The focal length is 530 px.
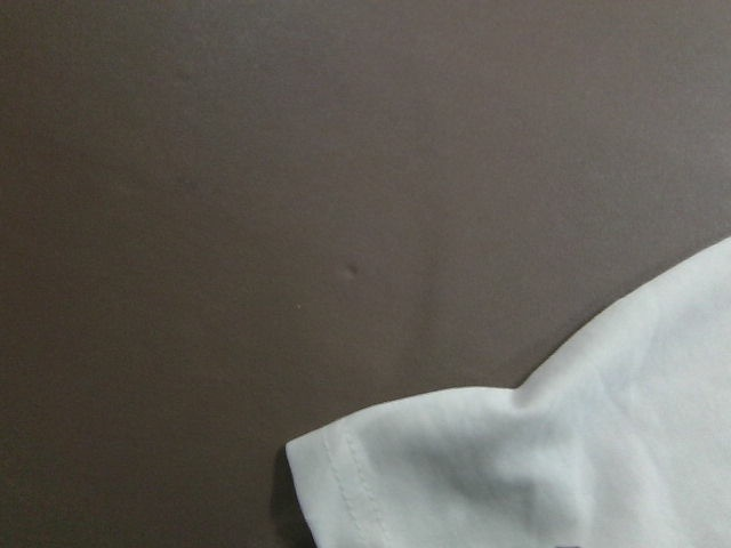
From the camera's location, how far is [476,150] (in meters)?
0.18

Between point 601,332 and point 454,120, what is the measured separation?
0.272 ft

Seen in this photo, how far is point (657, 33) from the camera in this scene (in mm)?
186

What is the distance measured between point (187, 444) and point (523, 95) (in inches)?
6.11

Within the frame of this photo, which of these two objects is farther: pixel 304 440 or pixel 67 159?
pixel 67 159

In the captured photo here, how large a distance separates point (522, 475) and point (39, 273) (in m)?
0.16

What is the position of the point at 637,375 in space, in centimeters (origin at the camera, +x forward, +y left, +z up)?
(15.8, -8.1, -2.9)

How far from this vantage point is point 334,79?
182 millimetres

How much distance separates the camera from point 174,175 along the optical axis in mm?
174

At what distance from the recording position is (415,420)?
15.3cm

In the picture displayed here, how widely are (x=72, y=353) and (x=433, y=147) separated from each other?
131mm

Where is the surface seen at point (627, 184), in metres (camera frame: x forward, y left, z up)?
(0.173, -0.085, 0.030)

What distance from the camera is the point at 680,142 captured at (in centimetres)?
17.7

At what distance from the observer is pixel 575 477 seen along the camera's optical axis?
151 millimetres

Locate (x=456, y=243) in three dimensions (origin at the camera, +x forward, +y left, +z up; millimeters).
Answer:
(169, -29, 11)

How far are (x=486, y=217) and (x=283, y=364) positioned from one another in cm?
7.9

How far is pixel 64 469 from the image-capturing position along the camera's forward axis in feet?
0.51

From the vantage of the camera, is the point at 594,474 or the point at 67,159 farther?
the point at 67,159

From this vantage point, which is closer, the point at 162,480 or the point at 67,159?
the point at 162,480

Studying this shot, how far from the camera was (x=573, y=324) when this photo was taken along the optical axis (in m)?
0.16

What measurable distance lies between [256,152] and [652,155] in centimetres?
13.1
